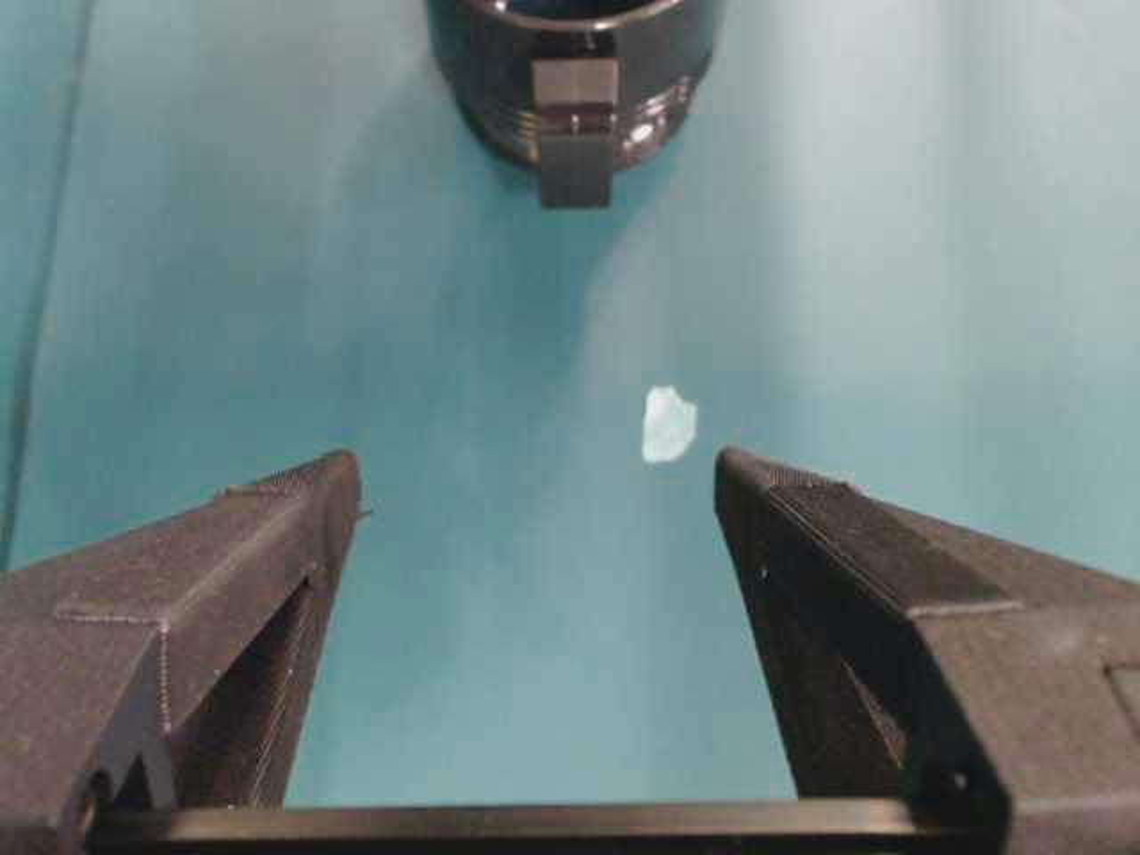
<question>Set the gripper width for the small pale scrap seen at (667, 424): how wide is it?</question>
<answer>To grasp the small pale scrap seen at (667, 424), the gripper must open about 13 mm.</answer>
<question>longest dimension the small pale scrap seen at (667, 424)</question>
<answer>Taking its longest dimension, the small pale scrap seen at (667, 424) measures about 19 mm.</answer>
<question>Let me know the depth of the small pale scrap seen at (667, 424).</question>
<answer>Along the camera's viewing axis, the small pale scrap seen at (667, 424) is 268 mm out.</answer>
